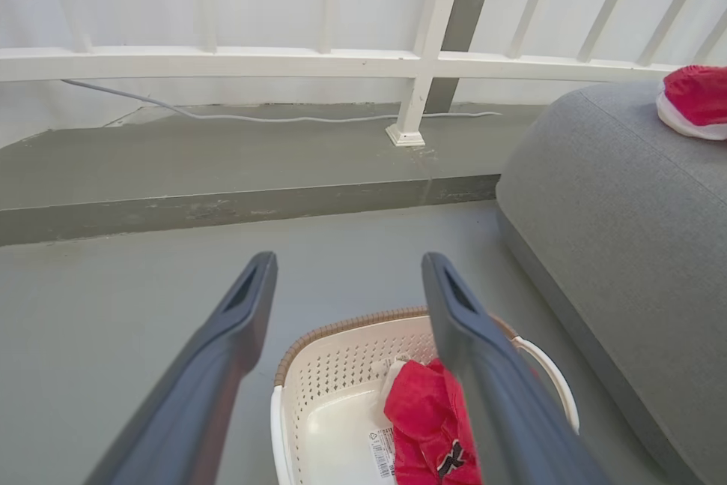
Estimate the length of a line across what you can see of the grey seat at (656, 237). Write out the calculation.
Physical size ~ 48.9 cm
Edges: (656, 82), (656, 461)
Size in pixels = 461 - 82 = 379 px
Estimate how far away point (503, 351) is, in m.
0.073
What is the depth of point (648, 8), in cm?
96.4
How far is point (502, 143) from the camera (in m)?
0.862
